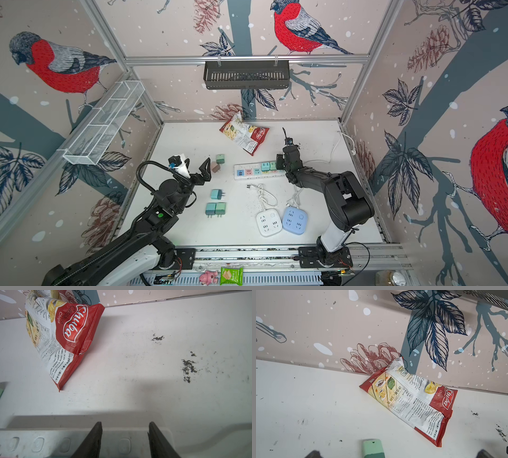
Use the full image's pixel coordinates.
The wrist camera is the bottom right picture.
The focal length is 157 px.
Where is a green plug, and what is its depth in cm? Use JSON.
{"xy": [373, 453], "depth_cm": 31.5}
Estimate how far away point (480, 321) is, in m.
0.611
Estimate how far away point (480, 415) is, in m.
0.569
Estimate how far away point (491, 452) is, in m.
0.442
